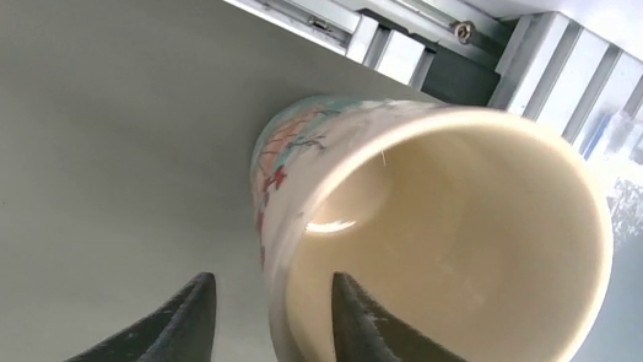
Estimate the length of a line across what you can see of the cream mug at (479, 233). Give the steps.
Physical size: about 9.7 cm
Opposite edges: (269, 311), (599, 190)
Apparent size = sqrt((599 - 269)^2 + (311 - 190)^2) = 351 px
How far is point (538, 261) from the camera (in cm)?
15.5
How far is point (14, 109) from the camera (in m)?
0.214
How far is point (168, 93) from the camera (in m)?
0.226
